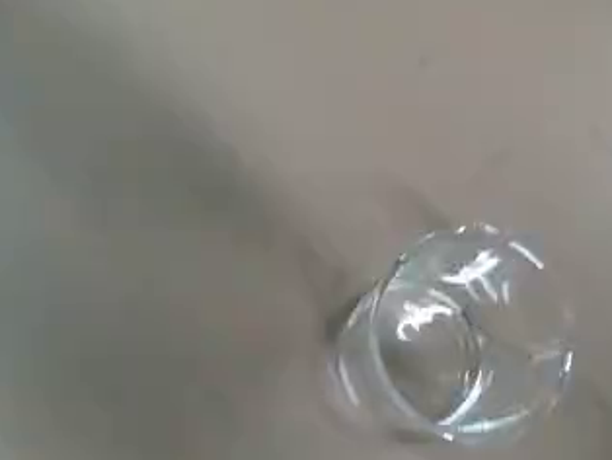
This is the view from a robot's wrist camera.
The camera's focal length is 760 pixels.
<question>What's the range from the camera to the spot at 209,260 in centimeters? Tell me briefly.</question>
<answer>Approximately 43.5 cm.</answer>
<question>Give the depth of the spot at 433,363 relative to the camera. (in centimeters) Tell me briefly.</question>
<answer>43.2 cm, roughly.</answer>
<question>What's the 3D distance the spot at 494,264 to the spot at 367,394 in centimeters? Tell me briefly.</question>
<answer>Best guess: 11.2 cm.</answer>
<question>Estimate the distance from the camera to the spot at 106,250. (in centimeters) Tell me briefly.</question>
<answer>Approximately 43.0 cm.</answer>
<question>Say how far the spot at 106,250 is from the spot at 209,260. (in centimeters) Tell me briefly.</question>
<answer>Close to 5.6 cm.</answer>
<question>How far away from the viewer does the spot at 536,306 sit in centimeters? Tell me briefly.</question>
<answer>Around 44.8 cm.</answer>
